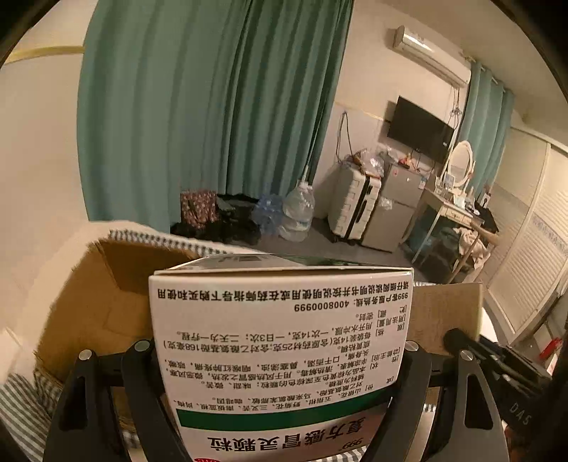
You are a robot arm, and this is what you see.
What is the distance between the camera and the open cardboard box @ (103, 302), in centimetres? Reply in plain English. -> In this image, the depth of the open cardboard box @ (103, 302) is roughly 27.9cm.
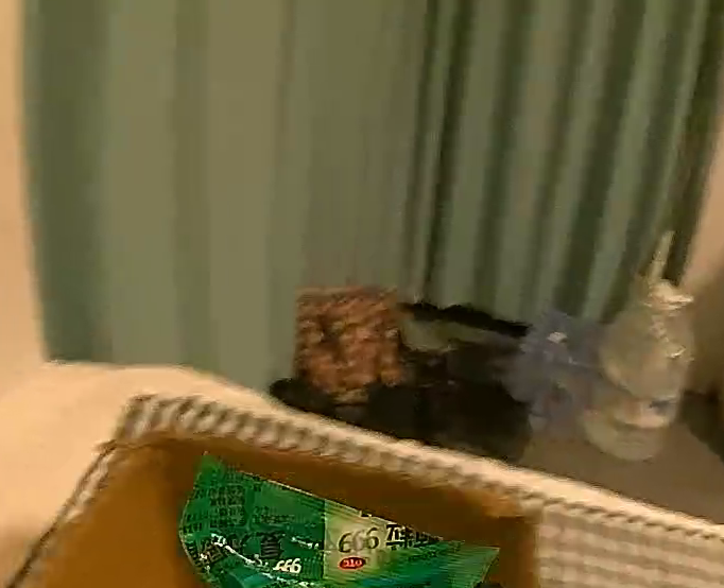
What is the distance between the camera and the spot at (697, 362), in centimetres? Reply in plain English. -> In this image, the depth of the spot at (697, 362) is roughly 179.2cm.
